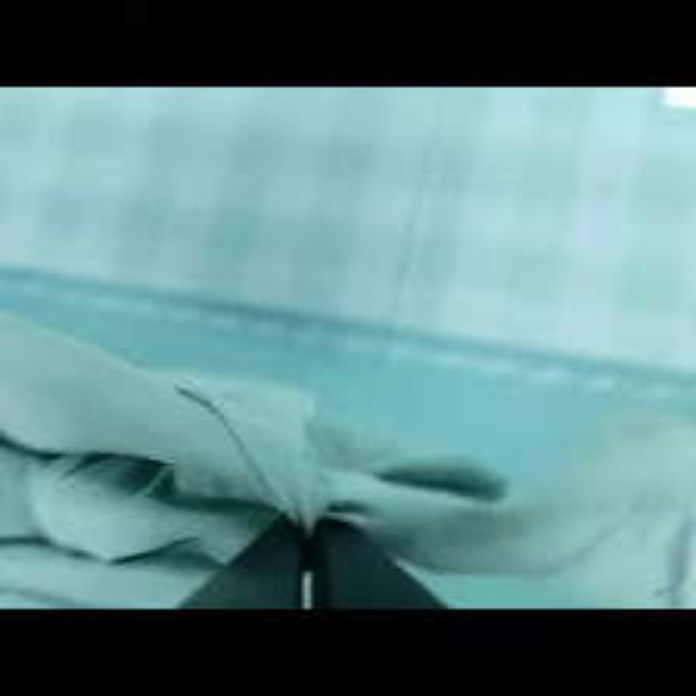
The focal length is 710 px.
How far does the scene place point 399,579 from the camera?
144 mm

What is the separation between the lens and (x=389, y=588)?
13.8 cm

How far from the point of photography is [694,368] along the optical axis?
0.467m

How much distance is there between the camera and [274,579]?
0.469 ft
